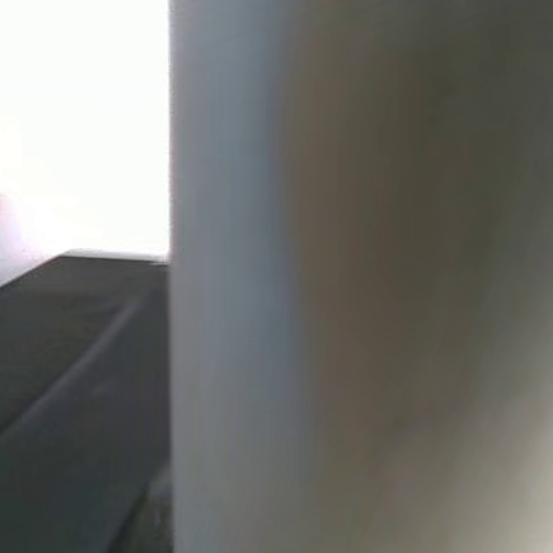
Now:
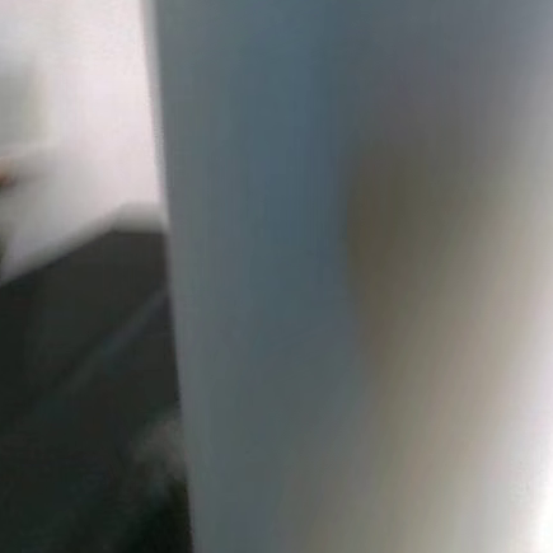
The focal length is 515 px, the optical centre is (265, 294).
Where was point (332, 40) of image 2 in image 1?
out of view
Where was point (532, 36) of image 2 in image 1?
out of view
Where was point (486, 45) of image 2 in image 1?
out of view
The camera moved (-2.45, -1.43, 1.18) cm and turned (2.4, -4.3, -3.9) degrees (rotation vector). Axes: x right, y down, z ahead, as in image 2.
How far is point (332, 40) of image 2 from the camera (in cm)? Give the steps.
Match in image 1: out of view, so can't triangulate
Estimated depth ≈ 4.1 cm
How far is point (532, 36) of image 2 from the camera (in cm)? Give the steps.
Match in image 1: out of view, so can't triangulate
Estimated depth ≈ 3.9 cm
